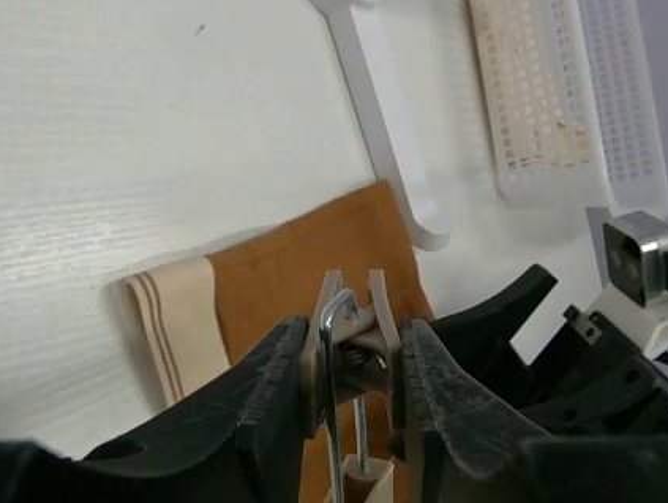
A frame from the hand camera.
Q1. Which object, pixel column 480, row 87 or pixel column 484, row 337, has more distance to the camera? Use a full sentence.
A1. From the camera's viewpoint, the farther of pixel column 480, row 87 and pixel column 484, row 337 is pixel column 480, row 87.

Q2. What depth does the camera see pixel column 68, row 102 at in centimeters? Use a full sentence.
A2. In camera coordinates, pixel column 68, row 102 has a depth of 24.5 centimetres.

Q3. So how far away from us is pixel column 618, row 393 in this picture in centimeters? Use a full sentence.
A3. The range from the camera to pixel column 618, row 393 is 26.9 centimetres.

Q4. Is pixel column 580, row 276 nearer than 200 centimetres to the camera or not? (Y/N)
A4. Y

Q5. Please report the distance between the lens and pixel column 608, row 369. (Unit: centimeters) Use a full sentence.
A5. The z-distance from the camera to pixel column 608, row 369 is 29.9 centimetres.

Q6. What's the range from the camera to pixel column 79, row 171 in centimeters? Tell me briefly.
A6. The depth of pixel column 79, row 171 is 24.4 centimetres.

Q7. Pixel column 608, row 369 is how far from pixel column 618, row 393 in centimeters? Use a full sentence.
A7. Going straight from pixel column 618, row 393 to pixel column 608, row 369 covers 3.2 centimetres.

